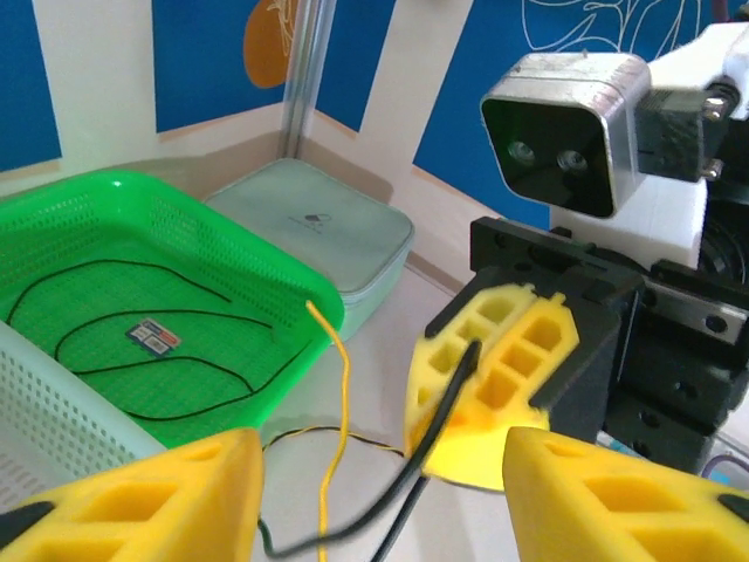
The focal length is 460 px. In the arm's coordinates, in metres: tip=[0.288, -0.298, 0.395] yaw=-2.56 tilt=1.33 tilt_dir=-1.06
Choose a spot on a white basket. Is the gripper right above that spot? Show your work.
White basket: pixel (63, 433)
Spot straight below the gripper: below the picture
Offset right in the picture: about -0.188 m
Offset up in the picture: about 0.160 m
Picture right, in the arm's axes = (cos(yaw), sin(yaw)) = (cos(-2.56), sin(-2.56)) = (-0.836, -0.549)
Picture up, in the arm's axes = (-sin(yaw), cos(yaw)) = (0.549, -0.836)
Move = offset right * picture right + offset up * picture up = -0.188 * (-0.836, -0.549) + 0.160 * (0.549, -0.836) = (0.245, -0.031) m
Target = tip + move = (0.288, -0.298) + (0.245, -0.031) = (0.533, -0.329) m
Length of the move = sqrt(0.245^2 + (-0.031)^2) = 0.247 m
Lined up (within 0.02 m)? 0.247 >= 0.02, so no
